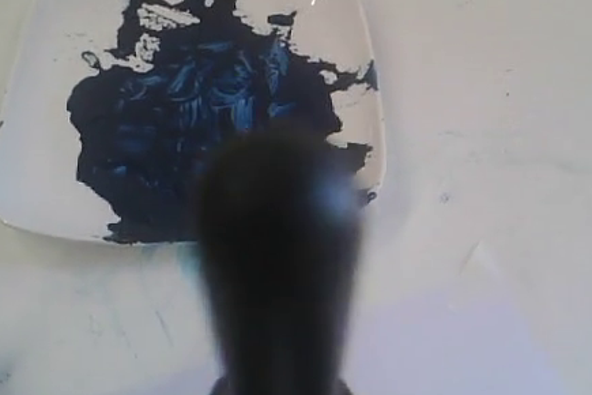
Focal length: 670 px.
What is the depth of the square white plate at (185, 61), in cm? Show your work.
Real span ≈ 24.7 cm
Opposite edges: (2, 115), (378, 96)
Span in pixels = sqrt((378 - 2)^2 + (115 - 96)^2) = 376 px
Distance = focal length * real span / span in pixels = 670 * 24.7 / 376 = 44.0 cm
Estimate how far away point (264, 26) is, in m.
0.490
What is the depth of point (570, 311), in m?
0.361
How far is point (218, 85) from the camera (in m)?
0.459
